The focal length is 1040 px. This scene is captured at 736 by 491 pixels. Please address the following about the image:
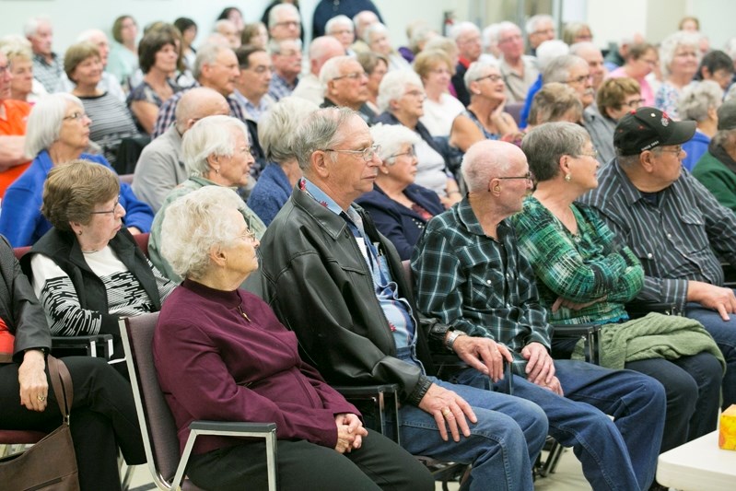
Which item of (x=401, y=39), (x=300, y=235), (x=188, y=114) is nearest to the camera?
(x=300, y=235)

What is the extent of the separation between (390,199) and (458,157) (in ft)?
5.66

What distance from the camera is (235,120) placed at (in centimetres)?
392

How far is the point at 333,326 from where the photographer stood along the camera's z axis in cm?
275

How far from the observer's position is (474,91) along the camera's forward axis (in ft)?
21.2

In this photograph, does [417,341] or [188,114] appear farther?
[188,114]

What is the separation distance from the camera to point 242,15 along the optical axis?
10289 millimetres

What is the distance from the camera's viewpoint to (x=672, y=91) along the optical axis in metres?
7.60

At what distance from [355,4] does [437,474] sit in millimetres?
8255

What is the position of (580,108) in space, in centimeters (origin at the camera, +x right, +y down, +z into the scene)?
(108, -70, 530)

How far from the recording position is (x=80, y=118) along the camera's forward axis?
409 cm

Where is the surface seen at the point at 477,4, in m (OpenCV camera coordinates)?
(1.31, -2.88, 12.44)

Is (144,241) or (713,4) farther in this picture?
(713,4)

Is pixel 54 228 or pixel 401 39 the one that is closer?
pixel 54 228

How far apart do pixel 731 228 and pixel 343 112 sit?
192 cm

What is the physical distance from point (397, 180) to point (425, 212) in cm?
26

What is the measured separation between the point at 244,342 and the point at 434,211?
2239 mm

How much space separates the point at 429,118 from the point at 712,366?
3.47 m

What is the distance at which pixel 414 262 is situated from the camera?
3283mm

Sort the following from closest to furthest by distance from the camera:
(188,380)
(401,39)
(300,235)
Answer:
(188,380) → (300,235) → (401,39)

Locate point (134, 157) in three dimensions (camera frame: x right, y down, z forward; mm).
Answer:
(-1244, -472, 5562)

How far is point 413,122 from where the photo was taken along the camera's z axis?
5730 mm

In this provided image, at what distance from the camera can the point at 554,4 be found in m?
12.4
